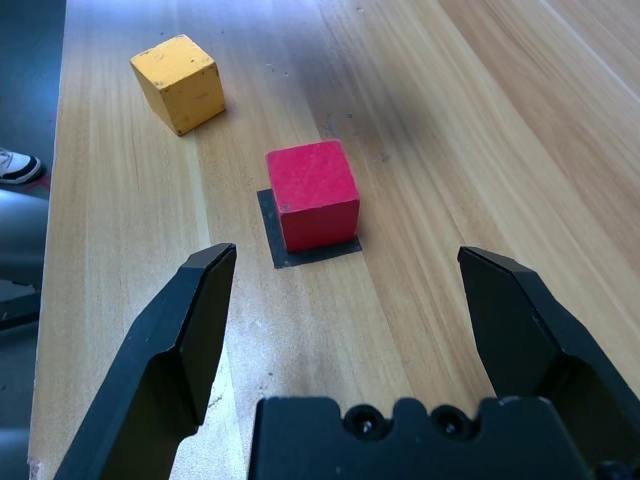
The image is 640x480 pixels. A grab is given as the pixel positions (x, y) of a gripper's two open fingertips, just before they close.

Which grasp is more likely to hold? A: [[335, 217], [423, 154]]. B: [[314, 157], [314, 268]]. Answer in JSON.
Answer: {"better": "B", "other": "finger_hits_object"}

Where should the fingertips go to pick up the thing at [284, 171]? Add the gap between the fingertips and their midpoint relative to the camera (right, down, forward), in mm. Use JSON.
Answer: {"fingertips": [[256, 219], [366, 197]], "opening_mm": 62, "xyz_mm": [-1, -17, 219]}

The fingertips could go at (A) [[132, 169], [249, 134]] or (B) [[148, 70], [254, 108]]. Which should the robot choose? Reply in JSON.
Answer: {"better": "B", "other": "misses"}

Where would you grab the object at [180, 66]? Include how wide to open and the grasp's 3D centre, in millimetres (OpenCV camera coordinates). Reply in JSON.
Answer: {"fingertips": [[143, 120], [224, 77]], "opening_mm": 63, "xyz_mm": [-87, -95, 265]}

